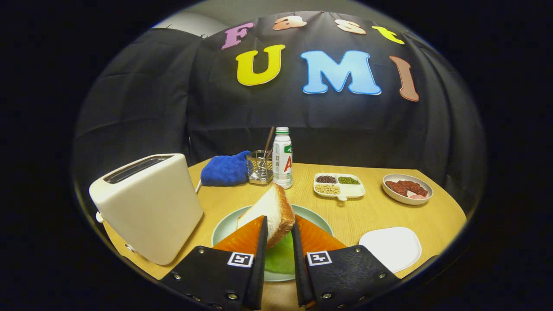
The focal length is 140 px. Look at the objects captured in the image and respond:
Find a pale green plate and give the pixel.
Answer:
(224,226)

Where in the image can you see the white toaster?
(149, 205)

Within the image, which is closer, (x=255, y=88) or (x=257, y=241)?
(x=257, y=241)

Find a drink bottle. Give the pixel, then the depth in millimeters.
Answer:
(282,157), 396 millimeters

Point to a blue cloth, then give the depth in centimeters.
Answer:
(225, 169), 43.1 centimeters

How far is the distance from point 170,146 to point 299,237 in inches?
41.11

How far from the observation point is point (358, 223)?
24.2cm

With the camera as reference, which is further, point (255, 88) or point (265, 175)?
point (255, 88)

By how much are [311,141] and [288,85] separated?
1.086 feet

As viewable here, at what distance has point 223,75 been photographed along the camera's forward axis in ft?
2.228

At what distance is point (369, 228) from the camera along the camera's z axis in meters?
0.219

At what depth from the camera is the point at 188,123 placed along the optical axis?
2.781 ft

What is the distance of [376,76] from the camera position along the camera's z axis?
1.359 feet

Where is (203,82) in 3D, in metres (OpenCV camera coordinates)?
(-0.535, -0.622, 0.724)

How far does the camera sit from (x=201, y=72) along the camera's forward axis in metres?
0.708

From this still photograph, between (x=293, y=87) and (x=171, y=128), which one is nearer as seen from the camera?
(x=293, y=87)

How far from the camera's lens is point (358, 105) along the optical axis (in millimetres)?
500

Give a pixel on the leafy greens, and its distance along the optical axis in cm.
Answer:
(279, 258), 15.5 cm

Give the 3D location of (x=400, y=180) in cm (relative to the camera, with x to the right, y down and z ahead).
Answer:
(43.8, 8.3, 37.8)

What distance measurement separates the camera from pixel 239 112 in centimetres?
70.6

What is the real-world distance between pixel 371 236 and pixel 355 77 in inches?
26.22

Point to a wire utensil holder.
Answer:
[260, 167]

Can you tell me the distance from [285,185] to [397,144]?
0.563m
